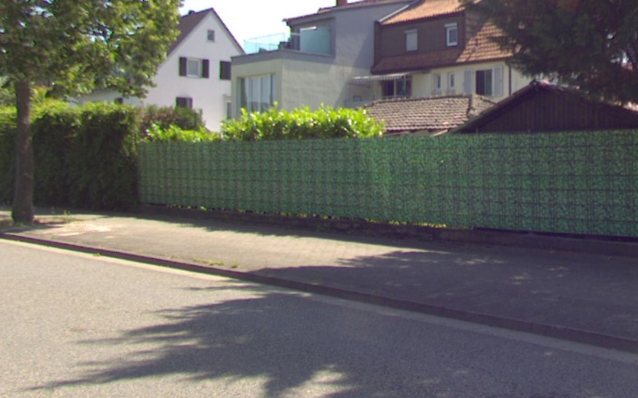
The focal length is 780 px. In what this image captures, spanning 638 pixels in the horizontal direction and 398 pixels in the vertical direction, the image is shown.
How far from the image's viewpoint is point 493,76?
36.4 m

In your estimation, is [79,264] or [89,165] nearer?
[79,264]

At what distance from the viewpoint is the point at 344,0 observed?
48711 millimetres

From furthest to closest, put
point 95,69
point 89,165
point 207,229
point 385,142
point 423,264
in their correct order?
point 89,165, point 95,69, point 207,229, point 385,142, point 423,264

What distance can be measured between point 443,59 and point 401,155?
90.0 ft

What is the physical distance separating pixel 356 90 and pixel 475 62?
768 cm

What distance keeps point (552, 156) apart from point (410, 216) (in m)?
2.94

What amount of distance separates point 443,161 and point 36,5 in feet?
30.7

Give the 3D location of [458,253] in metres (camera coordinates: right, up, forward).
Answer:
(2.09, -0.80, 11.49)

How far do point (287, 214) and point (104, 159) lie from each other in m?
6.84

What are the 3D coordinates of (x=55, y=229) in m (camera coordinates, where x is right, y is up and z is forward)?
(-4.98, -0.53, 16.06)

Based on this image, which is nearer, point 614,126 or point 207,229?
point 614,126

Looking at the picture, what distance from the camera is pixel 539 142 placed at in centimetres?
1083

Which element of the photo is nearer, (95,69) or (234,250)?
(234,250)

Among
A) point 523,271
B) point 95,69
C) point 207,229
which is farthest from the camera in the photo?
point 95,69

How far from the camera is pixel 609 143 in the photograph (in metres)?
9.97

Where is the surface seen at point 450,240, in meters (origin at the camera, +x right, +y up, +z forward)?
(2.06, -0.65, 12.11)

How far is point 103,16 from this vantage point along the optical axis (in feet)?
52.4

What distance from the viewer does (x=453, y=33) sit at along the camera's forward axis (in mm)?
39235

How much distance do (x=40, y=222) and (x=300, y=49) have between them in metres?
27.3

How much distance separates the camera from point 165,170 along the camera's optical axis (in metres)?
18.6

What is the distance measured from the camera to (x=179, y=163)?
18229mm

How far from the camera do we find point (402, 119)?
1039 inches
